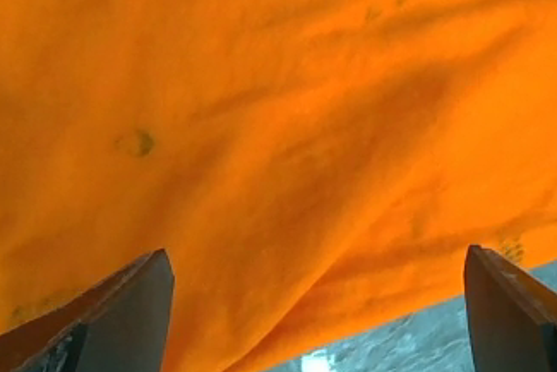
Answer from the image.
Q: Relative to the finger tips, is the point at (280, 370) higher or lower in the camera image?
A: lower
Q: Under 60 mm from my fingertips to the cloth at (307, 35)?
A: no
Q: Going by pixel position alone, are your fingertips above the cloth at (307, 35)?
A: no
